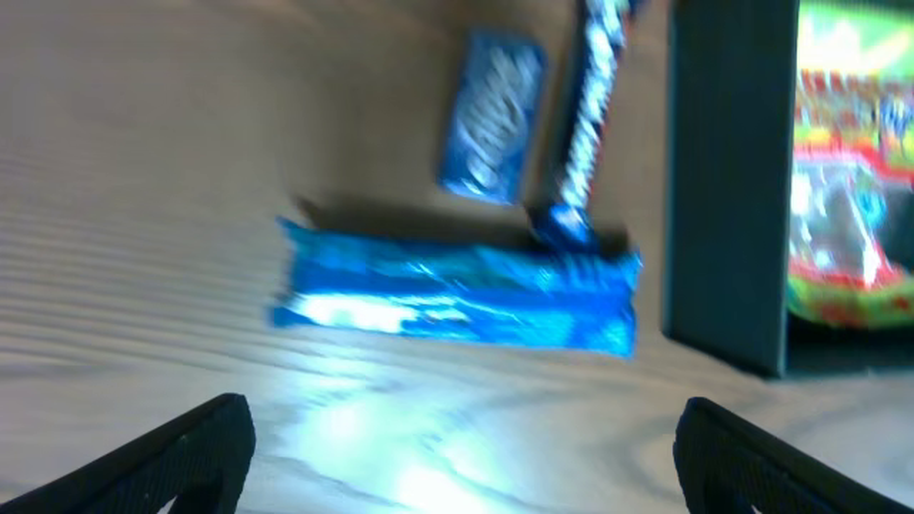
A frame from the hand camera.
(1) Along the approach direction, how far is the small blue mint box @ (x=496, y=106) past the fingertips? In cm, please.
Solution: approx. 15.8 cm
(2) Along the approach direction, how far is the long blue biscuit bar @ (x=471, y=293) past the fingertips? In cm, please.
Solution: approx. 10.7 cm
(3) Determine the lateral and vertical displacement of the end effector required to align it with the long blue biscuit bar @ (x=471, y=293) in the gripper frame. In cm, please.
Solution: 0.6 cm to the right, 3.3 cm down
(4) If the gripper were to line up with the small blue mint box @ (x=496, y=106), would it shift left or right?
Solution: right
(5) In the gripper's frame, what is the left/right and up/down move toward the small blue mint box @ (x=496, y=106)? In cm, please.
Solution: 1.8 cm to the right, 4.0 cm up
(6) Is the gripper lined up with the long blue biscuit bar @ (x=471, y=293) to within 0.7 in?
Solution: no
